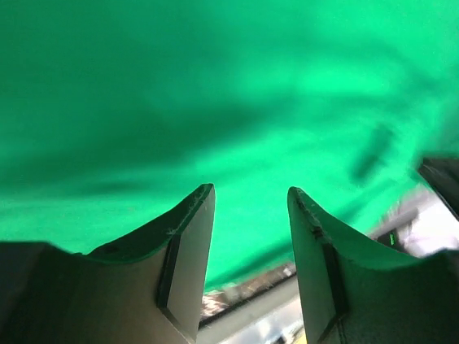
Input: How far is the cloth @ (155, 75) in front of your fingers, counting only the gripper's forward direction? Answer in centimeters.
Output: approx. 0.6 cm
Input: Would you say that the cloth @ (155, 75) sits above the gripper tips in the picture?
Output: yes
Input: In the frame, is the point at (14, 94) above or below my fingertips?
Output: above
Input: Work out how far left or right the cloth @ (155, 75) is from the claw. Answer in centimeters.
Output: left: 3.2 cm
